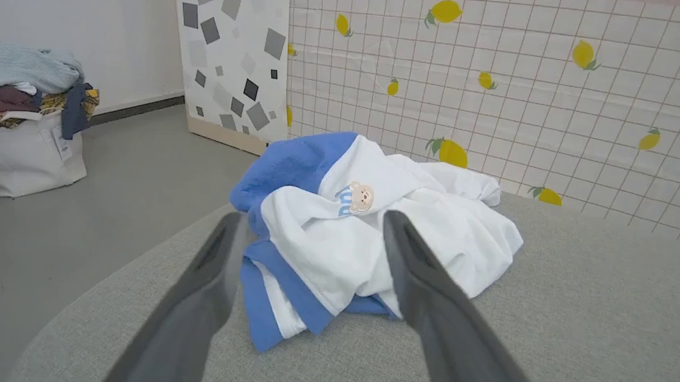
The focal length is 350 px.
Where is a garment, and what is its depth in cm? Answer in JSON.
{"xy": [316, 191], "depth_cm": 31.1}
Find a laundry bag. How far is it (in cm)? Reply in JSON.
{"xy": [22, 161], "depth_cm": 111.5}
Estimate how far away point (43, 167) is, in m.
1.155
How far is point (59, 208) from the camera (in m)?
1.135
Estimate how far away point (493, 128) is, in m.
0.900
